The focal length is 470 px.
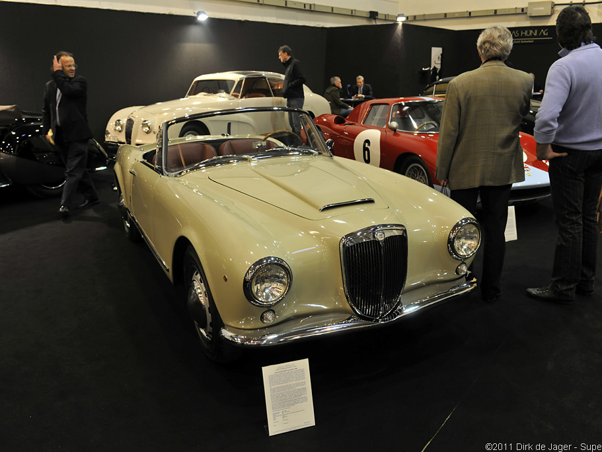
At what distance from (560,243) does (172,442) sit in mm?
2582

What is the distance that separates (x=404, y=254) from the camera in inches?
93.4

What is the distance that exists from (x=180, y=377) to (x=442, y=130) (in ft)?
7.09

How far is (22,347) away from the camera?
276 cm

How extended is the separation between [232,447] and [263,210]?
3.79ft

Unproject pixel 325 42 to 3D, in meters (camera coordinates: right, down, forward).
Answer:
(0.70, -5.23, 13.55)

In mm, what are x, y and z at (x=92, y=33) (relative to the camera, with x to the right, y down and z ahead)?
(-4069, -3748, 9256)

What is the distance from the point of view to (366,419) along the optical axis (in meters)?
2.14

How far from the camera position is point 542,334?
2784 mm

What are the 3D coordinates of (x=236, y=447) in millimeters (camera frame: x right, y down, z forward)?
(-273, 930, 2000)

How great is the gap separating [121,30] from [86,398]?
9133mm

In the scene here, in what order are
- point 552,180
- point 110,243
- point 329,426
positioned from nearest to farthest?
1. point 329,426
2. point 552,180
3. point 110,243

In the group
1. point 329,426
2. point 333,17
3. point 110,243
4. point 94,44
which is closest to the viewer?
point 329,426

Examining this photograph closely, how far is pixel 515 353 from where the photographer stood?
262 cm

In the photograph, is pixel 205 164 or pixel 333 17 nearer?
pixel 205 164

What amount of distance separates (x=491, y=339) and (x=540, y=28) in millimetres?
13717

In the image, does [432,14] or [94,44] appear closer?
[94,44]

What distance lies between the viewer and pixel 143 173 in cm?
349

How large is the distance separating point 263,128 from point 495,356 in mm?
2269

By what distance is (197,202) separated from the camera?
260cm

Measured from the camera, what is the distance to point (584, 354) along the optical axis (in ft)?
8.47

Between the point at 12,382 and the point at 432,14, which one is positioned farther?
the point at 432,14

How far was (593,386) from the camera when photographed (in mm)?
2318
